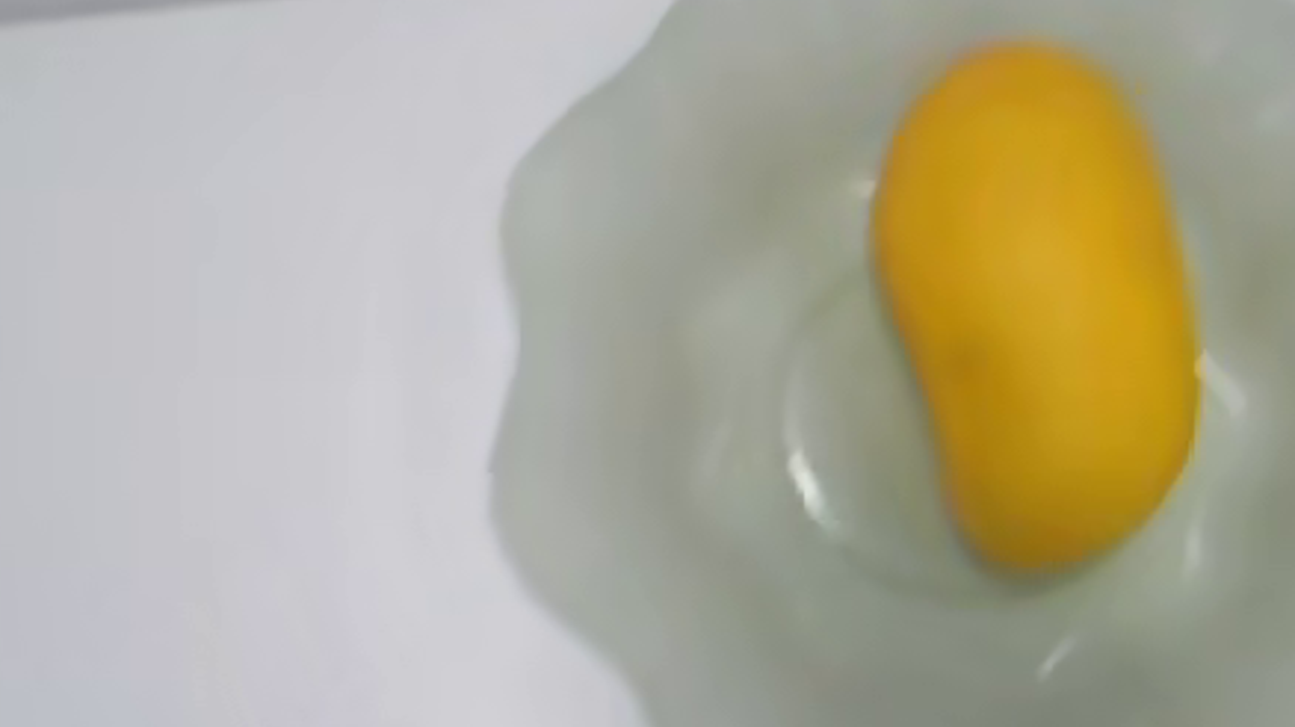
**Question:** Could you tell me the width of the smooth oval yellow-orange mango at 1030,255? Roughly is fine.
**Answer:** About 0.06 m across.

